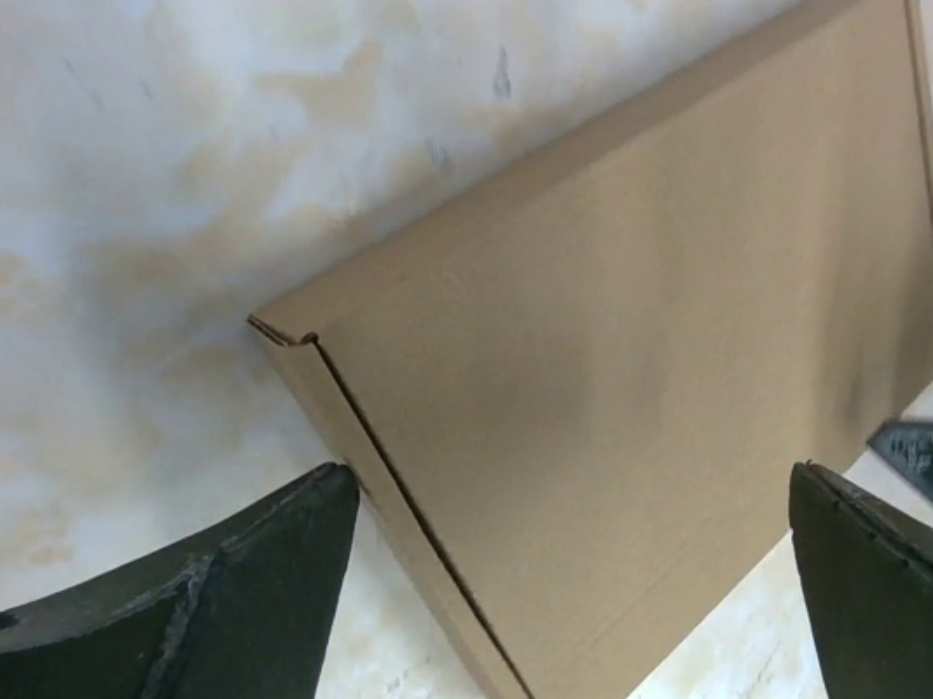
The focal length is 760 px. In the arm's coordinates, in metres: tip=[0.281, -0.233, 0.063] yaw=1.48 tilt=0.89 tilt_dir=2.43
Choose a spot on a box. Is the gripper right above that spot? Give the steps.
Box: at (652, 325)
Spot straight below the gripper: (517, 461)
Offset right in the picture: about 0.038 m
Offset up in the picture: about 0.028 m
Picture right, in the arm's axes = (cos(yaw), sin(yaw)) = (cos(1.48), sin(1.48)) = (0.091, 0.996)
Picture up, in the arm's axes = (-sin(yaw), cos(yaw)) = (-0.996, 0.091)
Move = offset right * picture right + offset up * picture up = 0.038 * (0.091, 0.996) + 0.028 * (-0.996, 0.091) = (-0.024, 0.040) m
Target = tip + move = (0.281, -0.233) + (-0.024, 0.040) = (0.257, -0.193) m
Length of the move = sqrt((-0.024)^2 + 0.040^2) = 0.047 m
Lined up (within 0.02 m)? 0.047 >= 0.02, so no
